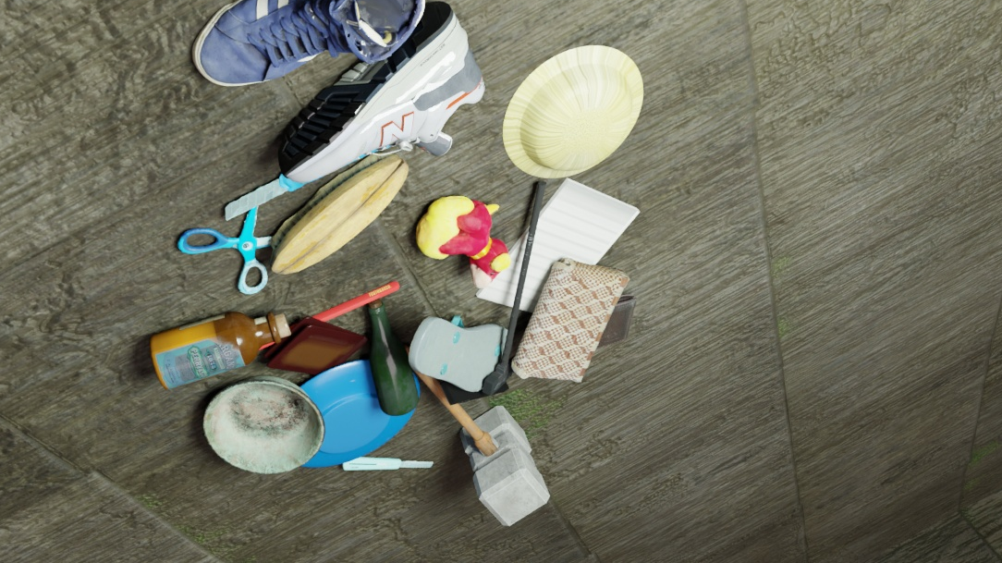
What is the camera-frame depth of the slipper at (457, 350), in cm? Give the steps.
Edges: (414, 334), (496, 363)
Real size across the view: about 11.9 cm
Size in the image = sqrt((496 - 414)^2 + (363 - 334)^2) = 87 px
Focal length: about 850 px
Distance = focal length * real size / size in the image = 850 * 11.9 / 87 = 116.3 cm
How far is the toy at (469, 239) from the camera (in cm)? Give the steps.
Edges: (416, 243), (504, 243)
Real size across the view: about 10.9 cm
Size in the image = 504 - 416 = 88 px
Distance = focal length * real size / size in the image = 850 * 10.9 / 88 = 105.3 cm
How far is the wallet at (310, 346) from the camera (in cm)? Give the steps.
Edges: (267, 365), (365, 338)
Real size across the view: about 13.3 cm
Size in the image = sqrt((365 - 267)^2 + (365 - 338)^2) = 102 px
Distance = focal length * real size / size in the image = 850 * 13.3 / 102 = 110.8 cm
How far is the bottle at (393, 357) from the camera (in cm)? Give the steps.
Edges: (375, 300), (404, 414)
Real size across the view: about 15.7 cm
Size in the image = sqrt((404 - 375)^2 + (414 - 300)^2) = 118 px
Distance = focal length * real size / size in the image = 850 * 15.7 / 118 = 113.1 cm
